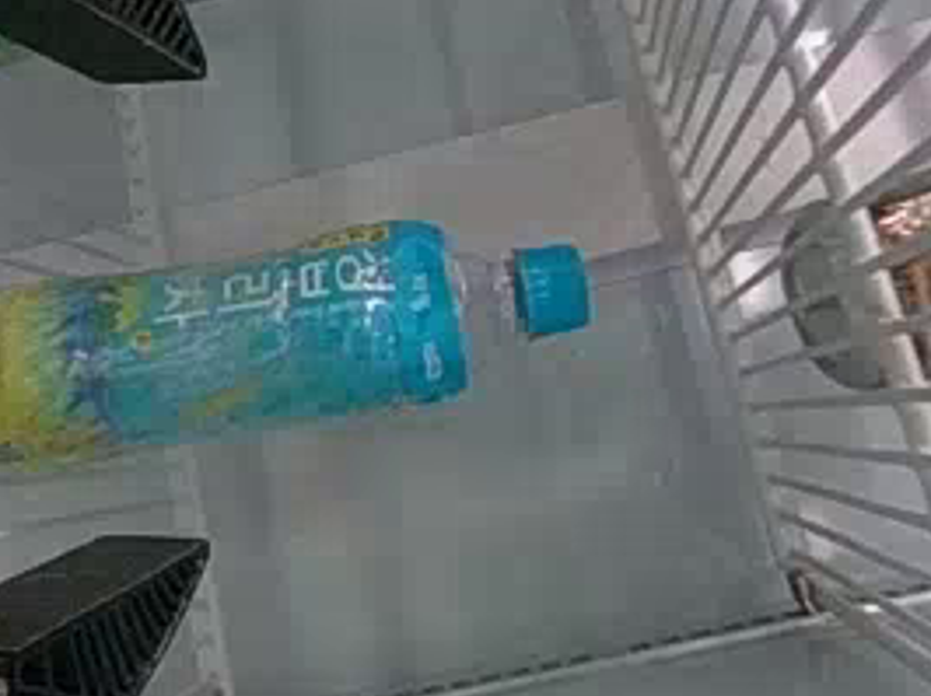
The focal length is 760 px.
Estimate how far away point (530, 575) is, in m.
0.389
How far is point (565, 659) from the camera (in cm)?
35.5
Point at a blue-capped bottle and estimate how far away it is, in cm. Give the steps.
Position in the image: (89, 365)
Endpoints: (245, 261), (273, 426)
Apparent span = √((273 − 245)² + (426 − 261)²) = 167 px
True span ≈ 5.4 cm
Distance from the camera = focal length × true span / apparent span = 760 × 5.4 / 167 = 24.6 cm
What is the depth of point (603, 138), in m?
0.407
